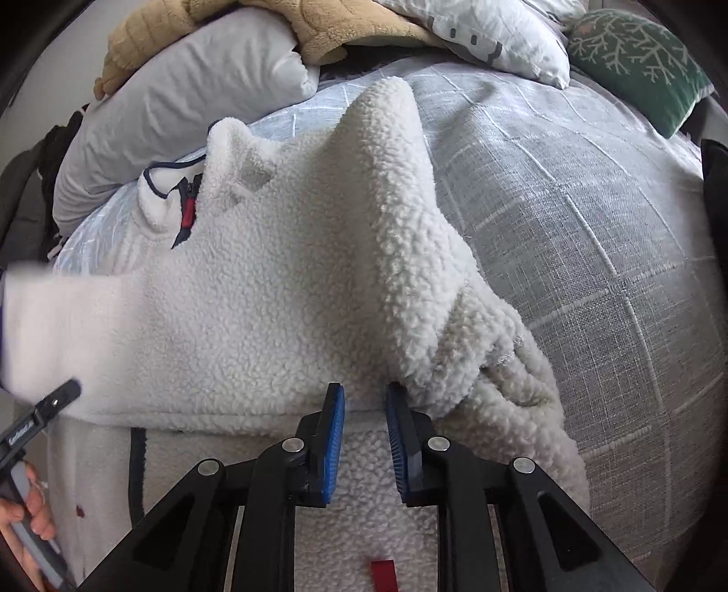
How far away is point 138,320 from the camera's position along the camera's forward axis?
0.185 m

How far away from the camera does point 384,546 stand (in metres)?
0.095

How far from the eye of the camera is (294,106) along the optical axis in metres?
0.274

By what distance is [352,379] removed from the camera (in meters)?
0.119

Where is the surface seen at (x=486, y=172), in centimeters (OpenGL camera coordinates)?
(7.8, 9.6, -15.3)

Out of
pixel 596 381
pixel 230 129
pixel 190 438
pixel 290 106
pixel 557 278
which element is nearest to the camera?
pixel 596 381

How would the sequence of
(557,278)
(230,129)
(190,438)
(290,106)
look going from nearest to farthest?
(557,278), (190,438), (230,129), (290,106)

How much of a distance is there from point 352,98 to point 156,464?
45.0 centimetres

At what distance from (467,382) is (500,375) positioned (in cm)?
1.4

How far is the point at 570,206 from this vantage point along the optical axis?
0.119 metres

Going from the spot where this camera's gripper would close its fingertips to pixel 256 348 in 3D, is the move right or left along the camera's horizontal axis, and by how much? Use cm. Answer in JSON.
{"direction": "left", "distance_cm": 5.8}

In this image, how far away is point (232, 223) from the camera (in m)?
0.190

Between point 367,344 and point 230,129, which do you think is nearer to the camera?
point 367,344

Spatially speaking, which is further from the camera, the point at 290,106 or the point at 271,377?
the point at 290,106

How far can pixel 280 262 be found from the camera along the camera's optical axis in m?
0.156

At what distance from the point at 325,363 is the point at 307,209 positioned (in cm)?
10.2

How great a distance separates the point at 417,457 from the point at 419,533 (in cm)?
6.1

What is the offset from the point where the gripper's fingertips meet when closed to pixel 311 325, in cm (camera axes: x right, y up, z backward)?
(-2.7, 3.3, -0.5)

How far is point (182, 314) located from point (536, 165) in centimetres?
25.9

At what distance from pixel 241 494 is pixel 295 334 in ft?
0.275

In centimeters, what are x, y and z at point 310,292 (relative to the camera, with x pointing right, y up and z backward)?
(-2.8, 1.4, -14.2)

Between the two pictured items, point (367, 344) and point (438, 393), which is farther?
point (367, 344)

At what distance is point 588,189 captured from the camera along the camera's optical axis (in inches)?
4.60

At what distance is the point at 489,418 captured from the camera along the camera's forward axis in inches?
3.59

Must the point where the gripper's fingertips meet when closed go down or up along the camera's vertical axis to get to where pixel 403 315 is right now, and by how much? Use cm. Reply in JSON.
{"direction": "up", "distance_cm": 3.8}

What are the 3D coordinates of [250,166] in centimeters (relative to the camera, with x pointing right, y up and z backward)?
(-11.1, 14.6, -22.4)

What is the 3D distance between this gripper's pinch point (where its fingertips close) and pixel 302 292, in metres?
0.062
